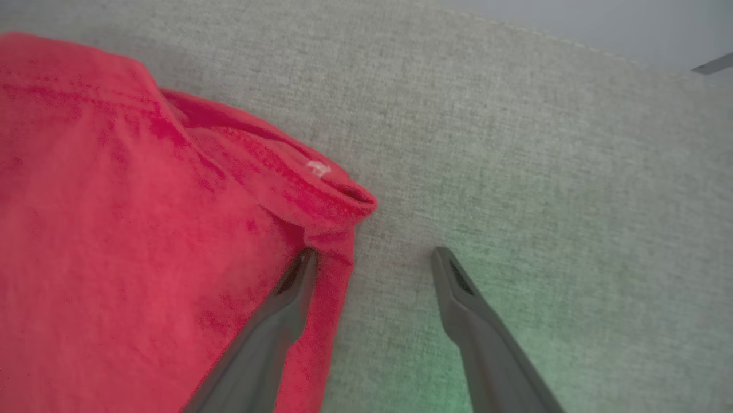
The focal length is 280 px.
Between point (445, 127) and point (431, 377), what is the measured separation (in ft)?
0.301

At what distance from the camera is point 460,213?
10.6 cm

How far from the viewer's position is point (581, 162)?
0.352ft

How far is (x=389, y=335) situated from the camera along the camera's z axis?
4.02 inches

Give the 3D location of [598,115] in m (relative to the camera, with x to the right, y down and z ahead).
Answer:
(0.092, -0.036, 0.109)

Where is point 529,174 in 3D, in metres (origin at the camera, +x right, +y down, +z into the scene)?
(0.063, -0.012, 0.107)

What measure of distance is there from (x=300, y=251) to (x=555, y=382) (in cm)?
10.2

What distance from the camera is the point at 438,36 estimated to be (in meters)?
0.114

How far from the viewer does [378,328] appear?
102 mm

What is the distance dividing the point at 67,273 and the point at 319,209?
0.095 m

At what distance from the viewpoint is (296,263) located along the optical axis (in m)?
0.091

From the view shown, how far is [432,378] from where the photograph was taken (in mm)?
100

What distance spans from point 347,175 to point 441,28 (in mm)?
72

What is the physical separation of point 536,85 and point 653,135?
0.166 ft

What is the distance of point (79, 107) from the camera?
0.346ft

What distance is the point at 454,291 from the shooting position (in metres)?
0.080

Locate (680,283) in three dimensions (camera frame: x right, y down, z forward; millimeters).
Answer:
(119, 29, 101)

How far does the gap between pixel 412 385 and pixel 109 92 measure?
0.511 ft
